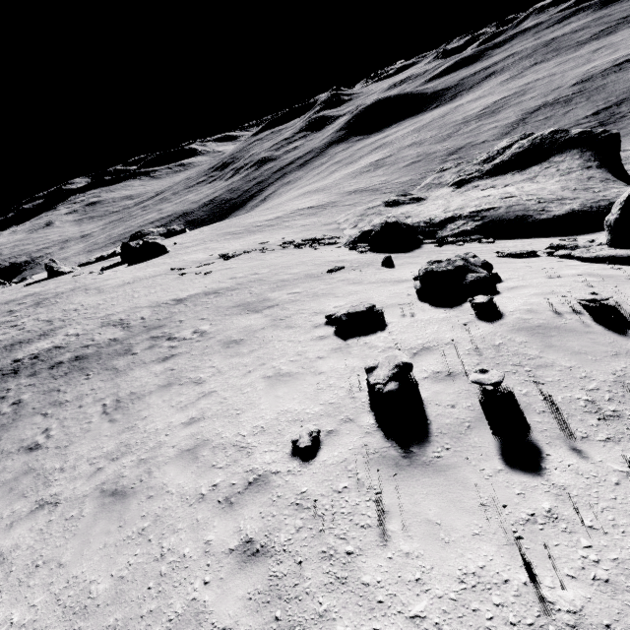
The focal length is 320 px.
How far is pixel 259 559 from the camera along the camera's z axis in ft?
12.9

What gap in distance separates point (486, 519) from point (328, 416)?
115 inches

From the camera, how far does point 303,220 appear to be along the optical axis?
143ft

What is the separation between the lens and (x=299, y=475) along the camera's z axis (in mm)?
4816

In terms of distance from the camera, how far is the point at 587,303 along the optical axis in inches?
272

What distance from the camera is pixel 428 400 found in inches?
213

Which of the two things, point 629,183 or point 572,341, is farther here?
point 629,183

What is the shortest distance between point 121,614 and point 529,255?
16522 mm

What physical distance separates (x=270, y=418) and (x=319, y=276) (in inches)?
435

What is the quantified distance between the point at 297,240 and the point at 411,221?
12.4 meters

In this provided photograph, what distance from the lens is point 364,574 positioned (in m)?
3.28

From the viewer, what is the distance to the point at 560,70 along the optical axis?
74312mm

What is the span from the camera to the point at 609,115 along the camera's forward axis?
43.2 metres

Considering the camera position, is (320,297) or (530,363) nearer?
(530,363)

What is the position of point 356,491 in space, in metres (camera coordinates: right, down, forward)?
(0.57, 2.41, 4.30)

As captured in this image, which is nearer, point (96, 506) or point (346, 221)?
point (96, 506)

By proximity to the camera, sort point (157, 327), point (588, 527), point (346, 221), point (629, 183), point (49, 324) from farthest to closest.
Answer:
point (346, 221) > point (629, 183) > point (49, 324) > point (157, 327) > point (588, 527)

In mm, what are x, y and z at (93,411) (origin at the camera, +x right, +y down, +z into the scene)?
(-7168, 3131, 10172)

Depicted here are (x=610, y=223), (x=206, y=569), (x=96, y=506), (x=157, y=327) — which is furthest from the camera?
(x=157, y=327)

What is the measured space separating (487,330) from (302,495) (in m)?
5.00

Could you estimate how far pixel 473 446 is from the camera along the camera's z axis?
4484mm

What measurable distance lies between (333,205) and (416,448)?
4877 cm

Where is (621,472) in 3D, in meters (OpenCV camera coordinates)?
(3.56, 1.82, 3.66)
